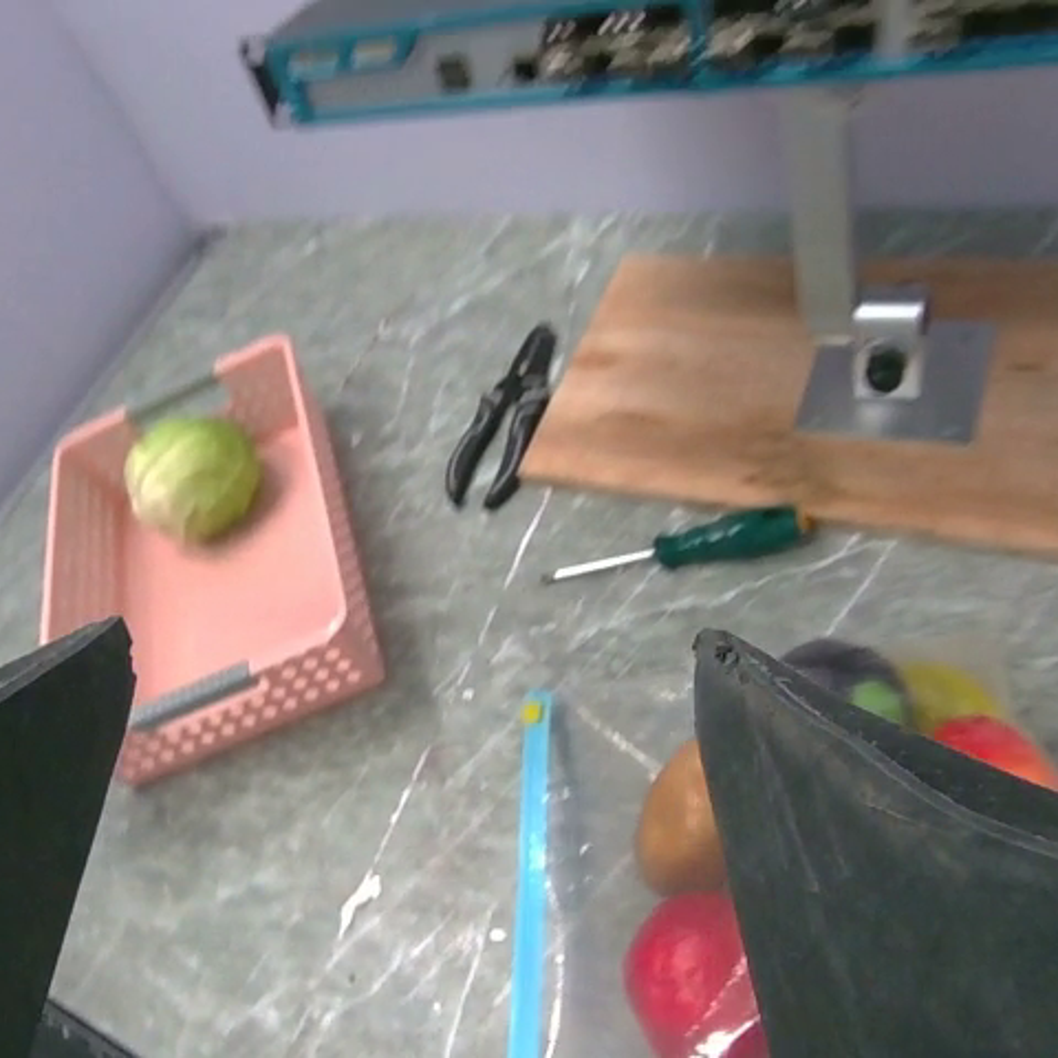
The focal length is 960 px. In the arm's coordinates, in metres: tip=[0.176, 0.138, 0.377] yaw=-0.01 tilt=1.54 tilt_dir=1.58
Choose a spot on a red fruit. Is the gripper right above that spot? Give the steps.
Red fruit: at (686, 959)
Spot straight below the gripper: (712, 1020)
Gap right in the picture ≈ -0.006 m
Gap up in the picture ≈ 0.022 m
Picture right, in the arm's axes = (cos(yaw), sin(yaw)) = (cos(-0.01), sin(-0.01)) = (1.000, -0.010)
Picture up, in the arm's axes = (-sin(yaw), cos(yaw)) = (0.010, 1.000)
Move = gap right × picture right + gap up × picture up = -0.006 × (1.000, -0.010) + 0.022 × (0.010, 1.000) = (-0.006, 0.022) m
New position = tip + move = (0.176, 0.138) + (-0.006, 0.022) = (0.170, 0.160) m
Distance to move = √((-0.006)² + 0.022²) = 0.023 m
Lined up (within 0.02 m)? 0.023 ≥ 0.02, so no
